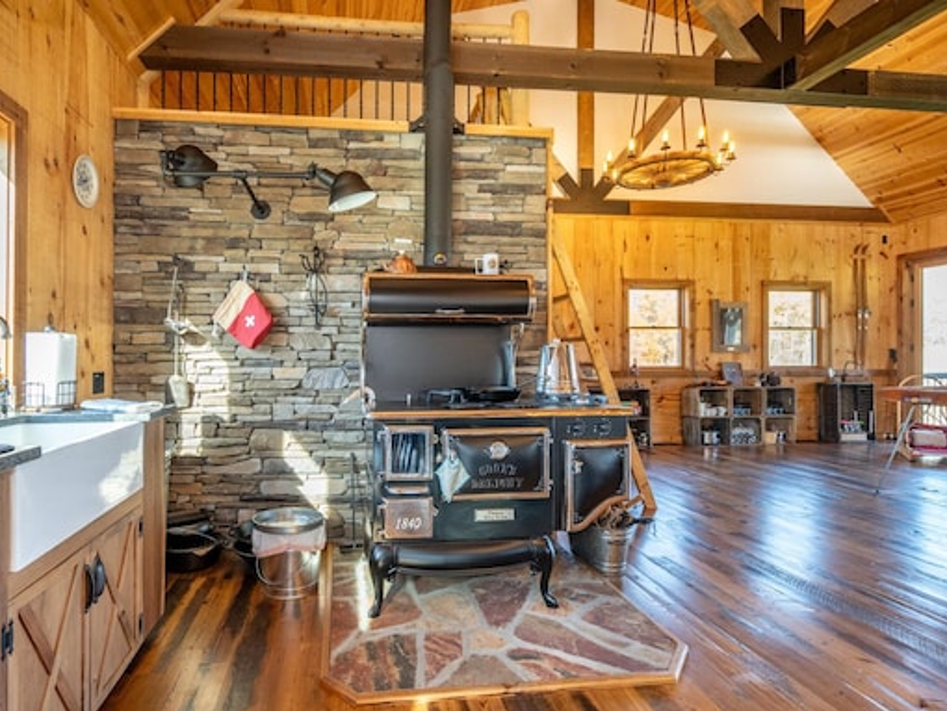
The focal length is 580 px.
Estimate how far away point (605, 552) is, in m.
3.02
